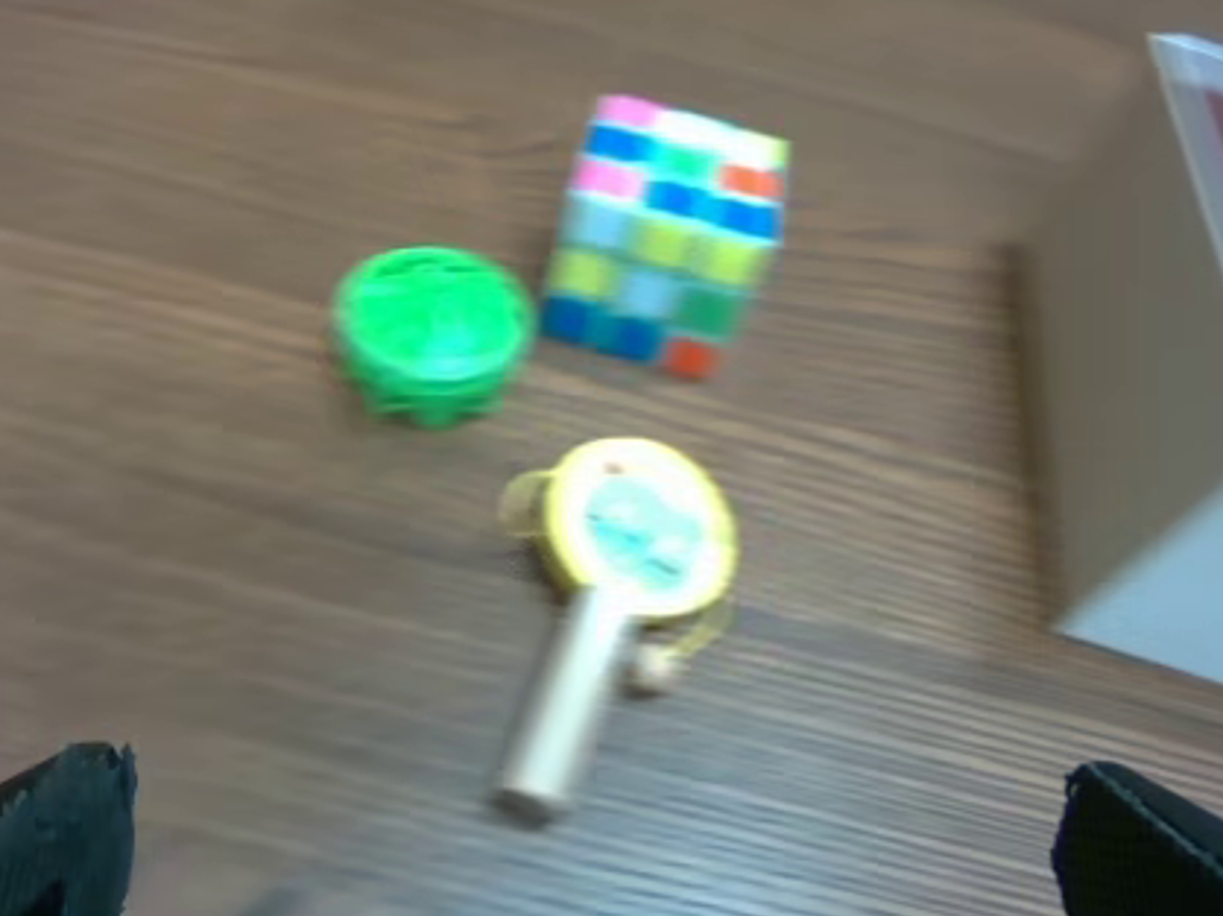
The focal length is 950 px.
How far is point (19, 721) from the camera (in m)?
0.199
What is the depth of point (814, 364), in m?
0.319
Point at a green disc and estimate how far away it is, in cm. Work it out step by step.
Position in the image: (431, 302)
Edges: (346, 362), (529, 301)
Size in the image = sqrt((529 - 346)**2 + (362 - 301)**2) = 193 px
Real size ~ 5.5 cm
Depth = focal length * real size / size in the image = 950 * 5.5 / 193 = 27.1 cm
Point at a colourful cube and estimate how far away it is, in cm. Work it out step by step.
Position in the image: (671, 229)
Edges: (631, 358), (703, 117)
Size in the image = sqrt((703 - 631)**2 + (358 - 117)**2) = 252 px
Real size ~ 7.6 cm
Depth = focal length * real size / size in the image = 950 * 7.6 / 252 = 28.7 cm
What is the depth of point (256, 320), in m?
0.280
